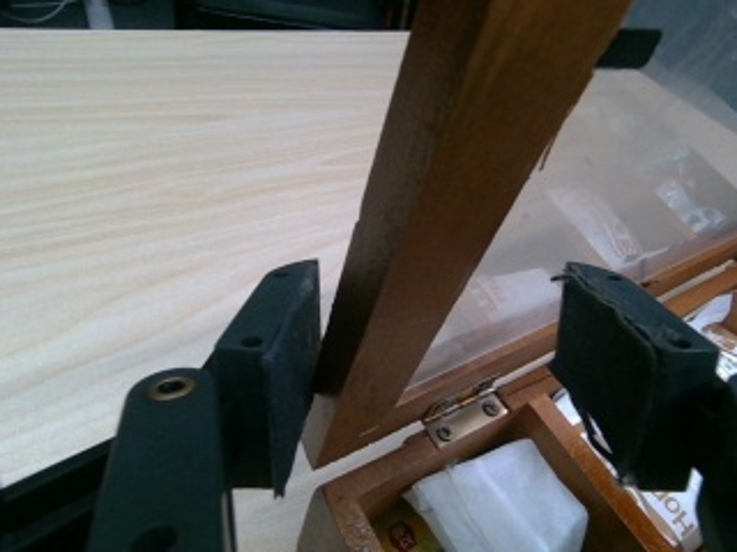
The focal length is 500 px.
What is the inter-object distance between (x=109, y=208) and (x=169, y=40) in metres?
0.176

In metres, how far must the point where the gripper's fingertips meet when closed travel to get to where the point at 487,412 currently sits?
0.039

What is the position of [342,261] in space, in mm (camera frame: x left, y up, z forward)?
(12, 7, 232)

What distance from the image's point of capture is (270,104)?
314mm

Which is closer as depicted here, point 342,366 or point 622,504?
point 342,366

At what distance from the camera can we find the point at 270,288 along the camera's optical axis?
0.090 meters

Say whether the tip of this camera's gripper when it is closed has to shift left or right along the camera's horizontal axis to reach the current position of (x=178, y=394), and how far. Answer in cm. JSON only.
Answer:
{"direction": "left", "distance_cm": 4.2}

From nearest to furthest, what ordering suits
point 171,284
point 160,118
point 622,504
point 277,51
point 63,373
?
point 622,504
point 63,373
point 171,284
point 160,118
point 277,51

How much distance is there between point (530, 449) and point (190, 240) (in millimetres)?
163

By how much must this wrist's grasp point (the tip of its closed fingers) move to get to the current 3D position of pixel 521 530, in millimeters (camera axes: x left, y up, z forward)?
(-20, -53, 4)

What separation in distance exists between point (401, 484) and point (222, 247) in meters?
0.140

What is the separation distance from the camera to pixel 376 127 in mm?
322

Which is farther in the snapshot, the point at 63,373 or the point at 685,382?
the point at 63,373

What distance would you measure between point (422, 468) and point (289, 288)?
0.204 ft

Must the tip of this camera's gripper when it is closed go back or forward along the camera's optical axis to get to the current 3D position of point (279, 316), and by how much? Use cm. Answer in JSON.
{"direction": "back", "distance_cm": 3.3}

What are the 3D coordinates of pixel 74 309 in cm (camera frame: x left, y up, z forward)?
(10.6, -1.2, 18.8)

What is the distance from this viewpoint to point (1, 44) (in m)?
0.298

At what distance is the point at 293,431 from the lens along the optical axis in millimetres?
82

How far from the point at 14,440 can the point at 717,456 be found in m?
0.178

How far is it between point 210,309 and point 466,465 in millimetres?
118

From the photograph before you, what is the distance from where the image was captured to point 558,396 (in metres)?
0.143

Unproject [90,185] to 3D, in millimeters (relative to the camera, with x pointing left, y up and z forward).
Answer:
(125, 41, 234)

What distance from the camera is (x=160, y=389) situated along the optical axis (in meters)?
0.069

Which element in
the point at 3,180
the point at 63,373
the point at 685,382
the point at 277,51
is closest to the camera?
the point at 685,382

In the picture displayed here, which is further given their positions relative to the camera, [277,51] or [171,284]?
[277,51]

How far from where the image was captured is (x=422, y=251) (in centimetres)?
6.5

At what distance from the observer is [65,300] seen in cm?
19.0
